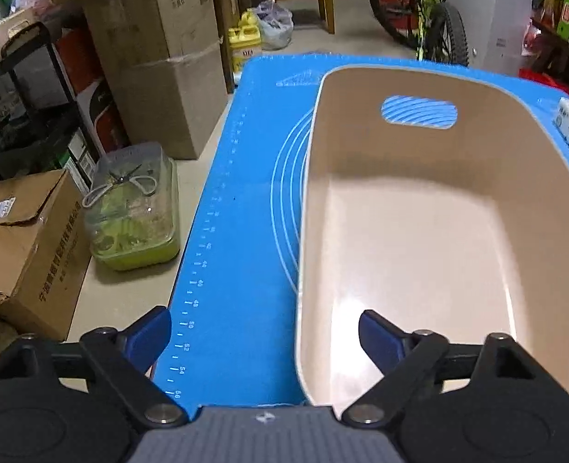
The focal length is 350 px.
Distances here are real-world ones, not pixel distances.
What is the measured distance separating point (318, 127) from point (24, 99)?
80.0cm

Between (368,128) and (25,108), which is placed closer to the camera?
(368,128)

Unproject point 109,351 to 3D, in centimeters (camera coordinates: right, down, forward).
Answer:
(-4.5, 3.1, 7.8)

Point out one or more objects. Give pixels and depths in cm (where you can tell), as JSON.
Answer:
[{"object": "blue mat", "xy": [238, 206], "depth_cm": 33.2}, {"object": "bicycle", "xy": [423, 8], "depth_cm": 93.2}, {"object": "clear tub", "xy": [132, 211]}, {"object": "black rack", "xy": [21, 100]}, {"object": "beige bin", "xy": [427, 225], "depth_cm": 30.6}]

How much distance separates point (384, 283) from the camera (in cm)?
27.0

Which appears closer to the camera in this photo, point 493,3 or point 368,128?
point 368,128

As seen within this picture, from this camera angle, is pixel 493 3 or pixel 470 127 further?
pixel 493 3

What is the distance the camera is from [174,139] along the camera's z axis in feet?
3.298

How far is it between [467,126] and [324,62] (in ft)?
1.027

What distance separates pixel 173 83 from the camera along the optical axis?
850 millimetres

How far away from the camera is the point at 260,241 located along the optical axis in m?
0.306

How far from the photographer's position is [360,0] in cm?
221.9

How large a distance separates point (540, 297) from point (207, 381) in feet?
0.865

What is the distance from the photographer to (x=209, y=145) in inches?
43.06

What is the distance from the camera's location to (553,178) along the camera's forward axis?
205 millimetres

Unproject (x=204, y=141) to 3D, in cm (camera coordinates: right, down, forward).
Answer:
(-26.2, -29.7, 108.9)

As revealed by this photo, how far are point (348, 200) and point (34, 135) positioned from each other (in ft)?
2.804

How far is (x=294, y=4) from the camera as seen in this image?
2.113m
